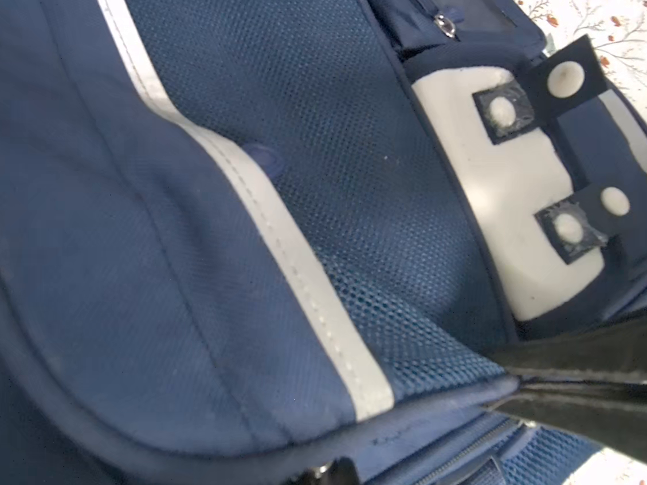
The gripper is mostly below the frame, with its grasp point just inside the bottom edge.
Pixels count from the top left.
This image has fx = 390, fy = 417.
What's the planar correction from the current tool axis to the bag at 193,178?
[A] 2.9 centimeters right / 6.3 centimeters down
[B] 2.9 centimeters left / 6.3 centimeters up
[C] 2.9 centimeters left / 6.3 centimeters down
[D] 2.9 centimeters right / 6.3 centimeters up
B
